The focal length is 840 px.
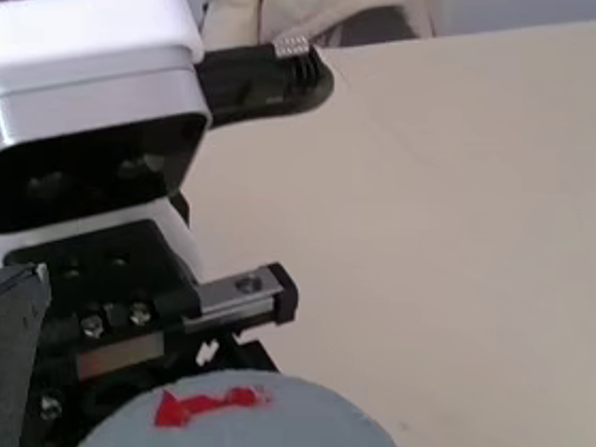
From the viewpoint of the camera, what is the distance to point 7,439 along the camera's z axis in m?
0.088

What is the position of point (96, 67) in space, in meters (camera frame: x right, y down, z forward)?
(-0.035, -0.027, 0.144)

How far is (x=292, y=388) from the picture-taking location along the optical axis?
0.124 meters

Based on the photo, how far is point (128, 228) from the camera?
0.188m

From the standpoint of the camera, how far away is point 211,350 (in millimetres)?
191

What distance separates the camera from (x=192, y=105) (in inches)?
5.93

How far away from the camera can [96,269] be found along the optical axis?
0.579ft

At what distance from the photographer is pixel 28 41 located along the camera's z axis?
0.140 m

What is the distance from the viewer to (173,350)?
173mm

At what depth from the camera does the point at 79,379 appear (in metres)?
0.165

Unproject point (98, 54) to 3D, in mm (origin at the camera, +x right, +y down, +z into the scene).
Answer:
(-35, -29, 144)

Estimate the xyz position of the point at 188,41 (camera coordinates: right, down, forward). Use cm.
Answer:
(-2.0, -3.3, 15.3)
